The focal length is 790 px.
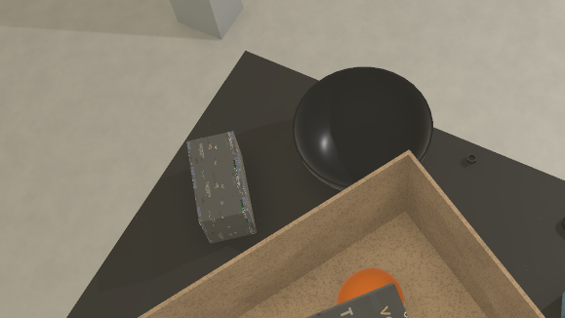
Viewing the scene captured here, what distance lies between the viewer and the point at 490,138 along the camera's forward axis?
6.462 feet

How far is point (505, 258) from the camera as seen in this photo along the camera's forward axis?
1025 millimetres

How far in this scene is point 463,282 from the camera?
3.293 ft

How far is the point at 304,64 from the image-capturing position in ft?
7.01

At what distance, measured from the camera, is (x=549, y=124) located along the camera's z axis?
1.97m

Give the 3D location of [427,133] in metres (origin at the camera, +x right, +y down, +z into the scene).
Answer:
(0.197, -0.035, 1.059)

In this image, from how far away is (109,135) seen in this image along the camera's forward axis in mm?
2107

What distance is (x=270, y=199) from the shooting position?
110.6 cm

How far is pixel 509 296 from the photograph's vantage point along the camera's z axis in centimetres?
86.6

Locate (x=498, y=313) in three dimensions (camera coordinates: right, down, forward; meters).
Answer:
(0.262, 0.188, 0.940)

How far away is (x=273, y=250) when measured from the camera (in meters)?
0.92
